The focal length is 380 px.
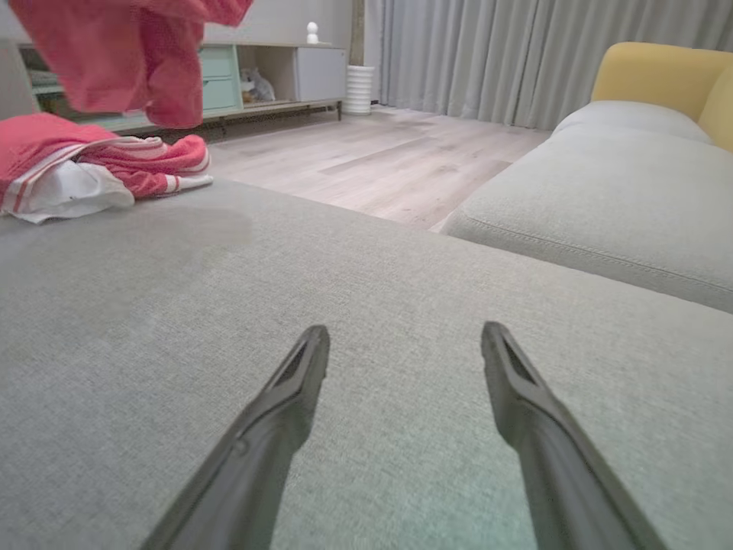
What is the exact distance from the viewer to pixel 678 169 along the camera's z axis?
682mm

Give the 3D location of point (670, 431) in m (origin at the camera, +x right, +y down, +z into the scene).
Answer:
(0.144, 0.074, 0.159)

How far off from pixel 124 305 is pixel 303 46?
2.721 meters

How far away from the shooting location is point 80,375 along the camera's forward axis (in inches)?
7.84

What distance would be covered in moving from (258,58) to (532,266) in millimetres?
2865

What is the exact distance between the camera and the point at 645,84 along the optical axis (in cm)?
208.3

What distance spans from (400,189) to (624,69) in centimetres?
166.6

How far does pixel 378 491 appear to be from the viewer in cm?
14.0

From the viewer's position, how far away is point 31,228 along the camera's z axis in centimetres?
36.2

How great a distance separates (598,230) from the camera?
469 millimetres

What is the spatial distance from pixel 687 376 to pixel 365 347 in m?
0.185

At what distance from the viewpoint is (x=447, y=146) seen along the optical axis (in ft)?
8.032

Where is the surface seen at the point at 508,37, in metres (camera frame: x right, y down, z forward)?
(1.163, -1.943, 3.098)

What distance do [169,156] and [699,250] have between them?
63.9 centimetres

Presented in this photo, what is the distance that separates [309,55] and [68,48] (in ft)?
8.596

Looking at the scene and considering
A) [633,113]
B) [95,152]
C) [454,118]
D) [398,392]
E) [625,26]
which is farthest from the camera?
[454,118]

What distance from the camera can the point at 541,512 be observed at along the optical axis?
59 mm

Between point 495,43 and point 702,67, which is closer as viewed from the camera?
point 702,67

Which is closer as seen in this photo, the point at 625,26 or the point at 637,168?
the point at 637,168

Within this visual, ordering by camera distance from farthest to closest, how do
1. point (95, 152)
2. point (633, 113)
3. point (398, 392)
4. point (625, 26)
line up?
1. point (625, 26)
2. point (633, 113)
3. point (95, 152)
4. point (398, 392)

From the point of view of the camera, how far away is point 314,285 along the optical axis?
26.8 centimetres

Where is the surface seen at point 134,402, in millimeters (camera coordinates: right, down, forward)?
(-110, 61, 183)

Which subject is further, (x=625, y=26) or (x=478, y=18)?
(x=478, y=18)
